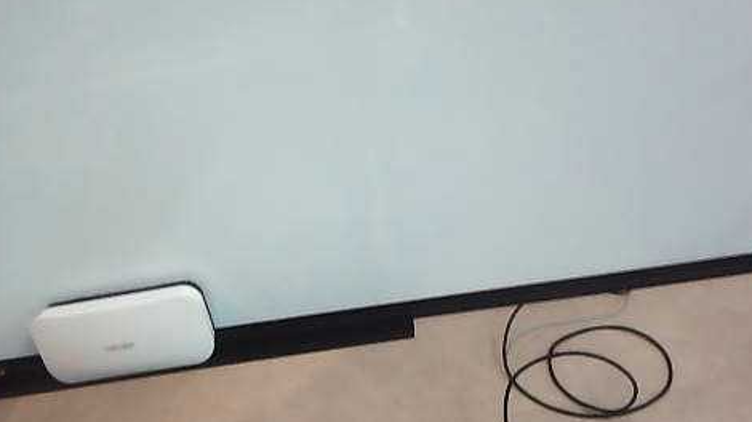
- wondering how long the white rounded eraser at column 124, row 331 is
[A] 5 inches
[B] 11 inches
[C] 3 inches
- A
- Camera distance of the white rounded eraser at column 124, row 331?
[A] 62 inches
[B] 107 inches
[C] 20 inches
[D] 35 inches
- C
